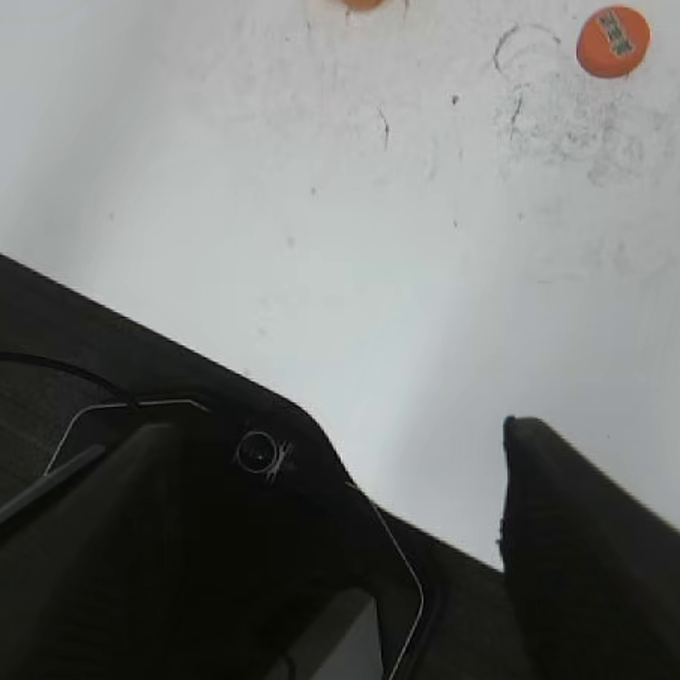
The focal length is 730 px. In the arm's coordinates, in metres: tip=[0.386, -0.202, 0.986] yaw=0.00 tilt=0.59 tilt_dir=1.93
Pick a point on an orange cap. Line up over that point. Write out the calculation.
Orange cap: pixel (613, 41)
Going straight down, the gripper lands at: (444, 443)
Offset right in the picture ≈ 0.076 m
Offset up in the picture ≈ 0.170 m
Picture right, in the arm's axes = (cos(yaw), sin(yaw)) = (cos(0.00), sin(0.00)) = (1.000, 0.000)
Picture up, in the arm's axes = (-sin(yaw), cos(yaw)) = (0.000, 1.000)
Move = offset right × picture right + offset up × picture up = 0.076 × (1.000, 0.000) + 0.170 × (0.000, 1.000) = (0.076, 0.170) m
New position = tip + move = (0.386, -0.202) + (0.076, 0.170) = (0.462, -0.032) m
Length of the move = √(0.076² + 0.170²) = 0.186 m
Already lined up (within 0.02 m)? 0.186 ≥ 0.02, so no
